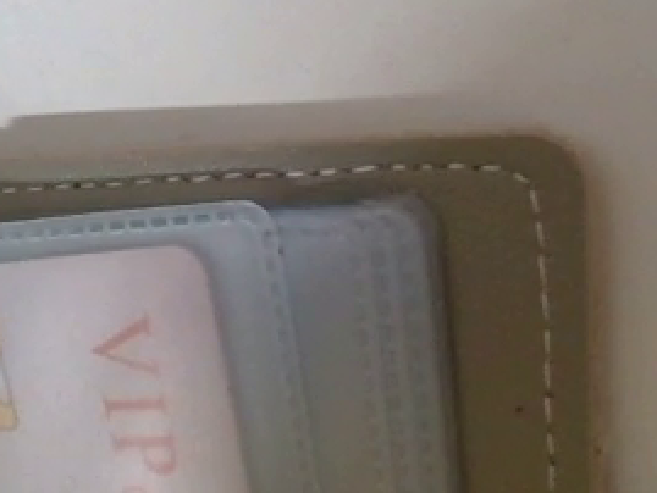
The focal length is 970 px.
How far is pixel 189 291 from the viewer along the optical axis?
84 mm

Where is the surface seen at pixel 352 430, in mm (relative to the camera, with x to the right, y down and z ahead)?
(2, 16, 85)

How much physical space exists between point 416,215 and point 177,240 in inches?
0.81

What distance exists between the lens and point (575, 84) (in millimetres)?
76

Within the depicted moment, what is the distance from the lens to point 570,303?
0.260ft

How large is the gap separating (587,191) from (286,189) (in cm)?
2.6

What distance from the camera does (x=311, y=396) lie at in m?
0.085

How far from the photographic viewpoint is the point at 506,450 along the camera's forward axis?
84 mm

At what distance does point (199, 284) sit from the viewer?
0.273ft

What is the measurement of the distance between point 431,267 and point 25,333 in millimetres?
38

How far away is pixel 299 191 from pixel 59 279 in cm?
2.3

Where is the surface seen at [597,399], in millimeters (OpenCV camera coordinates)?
(22, 13, 81)

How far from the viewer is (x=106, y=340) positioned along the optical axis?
86 millimetres

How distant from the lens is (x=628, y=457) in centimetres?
8.1

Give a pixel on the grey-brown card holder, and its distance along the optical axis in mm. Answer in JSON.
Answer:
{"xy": [519, 403], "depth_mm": 83}
